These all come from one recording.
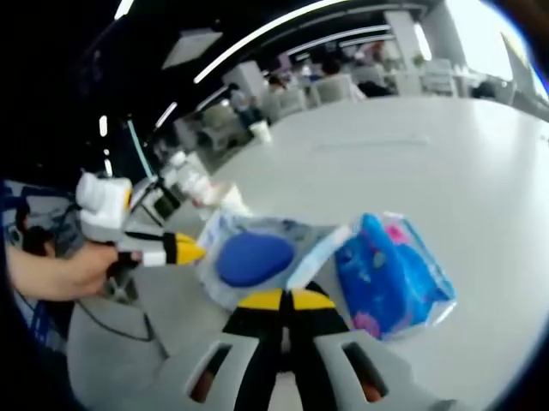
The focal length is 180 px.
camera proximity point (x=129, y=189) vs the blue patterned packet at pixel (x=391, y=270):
the blue patterned packet at pixel (x=391, y=270)
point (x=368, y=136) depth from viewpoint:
425 millimetres
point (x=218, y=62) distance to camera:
3022 millimetres
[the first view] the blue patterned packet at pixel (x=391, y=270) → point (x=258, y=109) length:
3691 millimetres
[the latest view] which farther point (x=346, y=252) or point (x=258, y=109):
point (x=258, y=109)
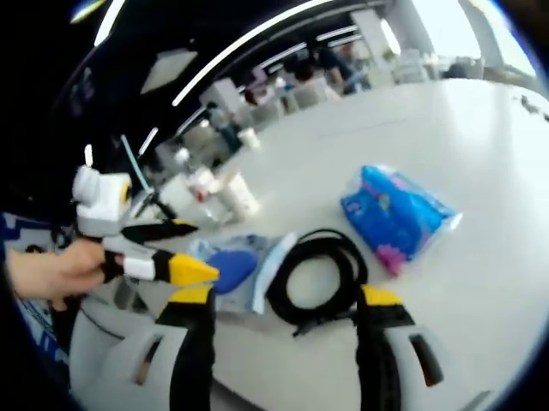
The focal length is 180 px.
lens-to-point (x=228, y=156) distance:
3718 millimetres
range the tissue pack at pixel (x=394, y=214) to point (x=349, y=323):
119 millimetres
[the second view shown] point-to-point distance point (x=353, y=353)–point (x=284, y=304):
87 millimetres
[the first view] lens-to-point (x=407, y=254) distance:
160 millimetres
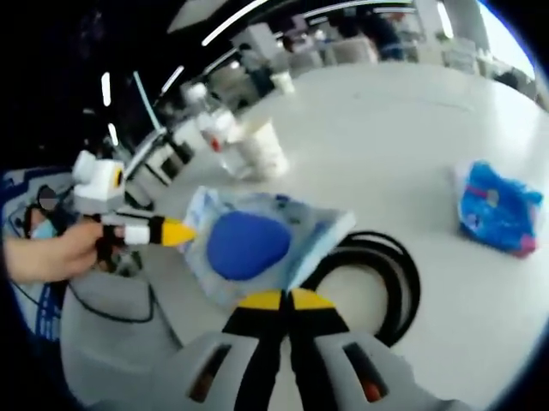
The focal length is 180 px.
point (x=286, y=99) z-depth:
555 millimetres
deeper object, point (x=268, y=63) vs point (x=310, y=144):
point (x=268, y=63)
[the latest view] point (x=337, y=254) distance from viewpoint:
150 millimetres
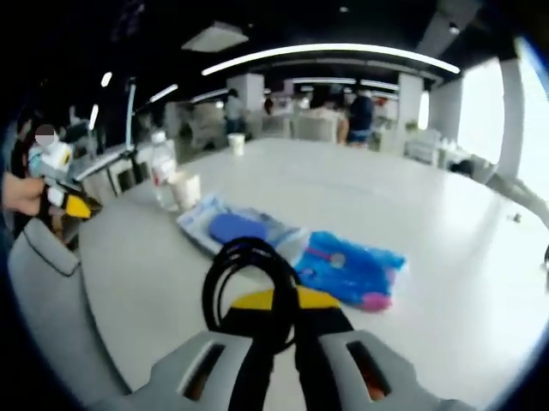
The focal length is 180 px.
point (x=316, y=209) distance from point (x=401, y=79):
5371 millimetres
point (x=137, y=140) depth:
3135 millimetres
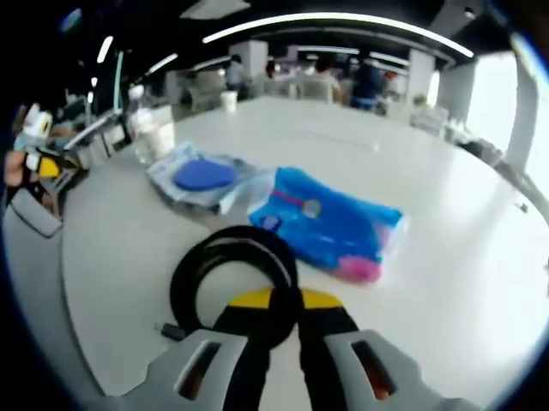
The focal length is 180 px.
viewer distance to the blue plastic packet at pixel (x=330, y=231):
159 millimetres
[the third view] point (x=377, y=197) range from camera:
179 millimetres
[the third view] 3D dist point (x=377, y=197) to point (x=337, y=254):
81 millimetres
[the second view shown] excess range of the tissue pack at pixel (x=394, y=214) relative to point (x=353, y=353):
61 millimetres
